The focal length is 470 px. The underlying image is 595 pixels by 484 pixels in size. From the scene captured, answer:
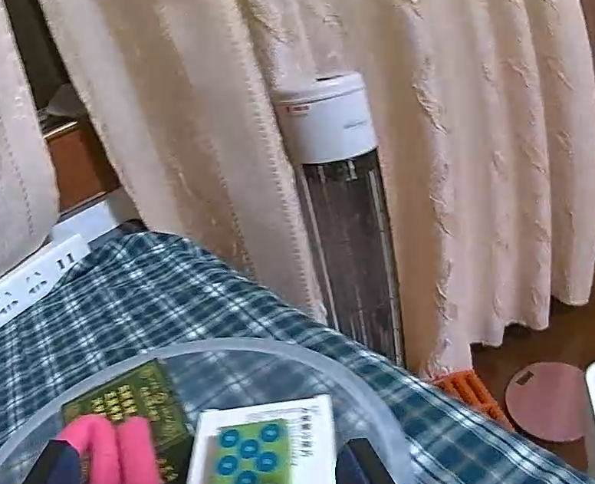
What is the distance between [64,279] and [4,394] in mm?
195

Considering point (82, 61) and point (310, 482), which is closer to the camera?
point (310, 482)

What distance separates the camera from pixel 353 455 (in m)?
0.10

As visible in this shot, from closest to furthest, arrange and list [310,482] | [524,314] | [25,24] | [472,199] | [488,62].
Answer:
[310,482], [25,24], [488,62], [472,199], [524,314]

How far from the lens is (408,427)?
0.700 feet

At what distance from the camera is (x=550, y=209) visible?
1068mm

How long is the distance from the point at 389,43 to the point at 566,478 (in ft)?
2.30

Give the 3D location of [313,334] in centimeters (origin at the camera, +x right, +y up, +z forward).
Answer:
(1.1, -5.9, 30.0)

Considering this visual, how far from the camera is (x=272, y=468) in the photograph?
0.532ft

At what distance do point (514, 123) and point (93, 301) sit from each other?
0.94 metres

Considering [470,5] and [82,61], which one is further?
[470,5]

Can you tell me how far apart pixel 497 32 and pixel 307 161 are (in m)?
0.63

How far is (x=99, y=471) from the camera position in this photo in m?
0.17

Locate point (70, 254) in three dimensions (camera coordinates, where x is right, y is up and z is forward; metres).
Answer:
(-0.261, -0.008, 0.502)

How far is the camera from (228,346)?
0.26 metres

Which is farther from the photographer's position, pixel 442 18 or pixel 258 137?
pixel 442 18

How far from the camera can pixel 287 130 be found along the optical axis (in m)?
0.57

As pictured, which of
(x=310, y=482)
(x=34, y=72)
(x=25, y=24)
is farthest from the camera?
(x=34, y=72)

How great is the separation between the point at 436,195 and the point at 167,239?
492 millimetres

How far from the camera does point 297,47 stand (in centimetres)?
63.9

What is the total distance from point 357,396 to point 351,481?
106mm

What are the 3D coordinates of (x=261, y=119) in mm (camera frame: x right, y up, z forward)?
(-36, 138, 518)

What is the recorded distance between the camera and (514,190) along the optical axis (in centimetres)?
104.5
